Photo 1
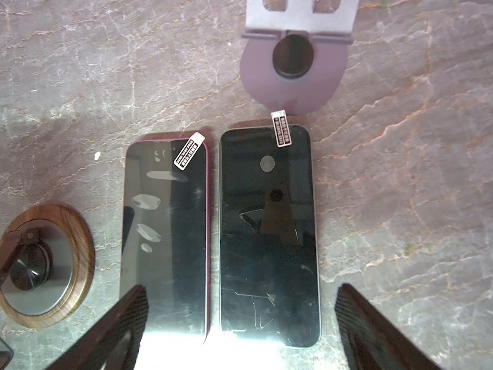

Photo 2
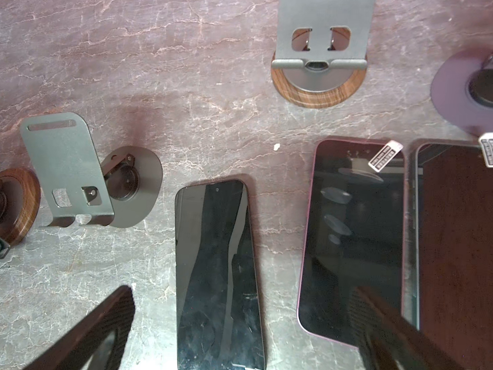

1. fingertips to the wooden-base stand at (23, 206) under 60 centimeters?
yes
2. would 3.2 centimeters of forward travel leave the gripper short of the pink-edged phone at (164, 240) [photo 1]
yes
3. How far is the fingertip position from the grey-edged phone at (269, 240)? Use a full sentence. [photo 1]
From the end effector fingertips to the grey-edged phone at (269, 240) it is 7.3 centimeters.
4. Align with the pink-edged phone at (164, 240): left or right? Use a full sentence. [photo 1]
The side of the gripper that the pink-edged phone at (164, 240) is on is the left.
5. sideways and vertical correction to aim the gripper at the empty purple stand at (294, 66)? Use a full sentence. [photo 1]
To aim the arm at the empty purple stand at (294, 66), jog it 4.8 centimeters to the right and 7.6 centimeters up.
